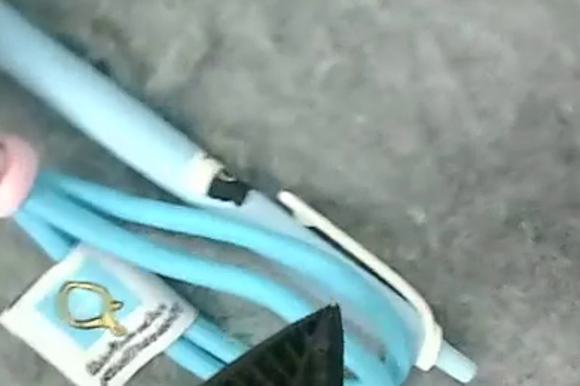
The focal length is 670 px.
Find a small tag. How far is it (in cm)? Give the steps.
Pixel: (98, 315)
Edges: (46, 271), (148, 359)
Size in pixels = √((148 − 46)² + (359 − 271)²) = 135 px
Physical size ≈ 2.9 cm
Distance from the camera = focal length × physical size ÷ size in pixels = 670 × 2.9 ÷ 135 = 14.4 cm
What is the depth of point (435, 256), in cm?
15.4
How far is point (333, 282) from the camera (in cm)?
14.5
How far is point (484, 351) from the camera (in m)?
0.16
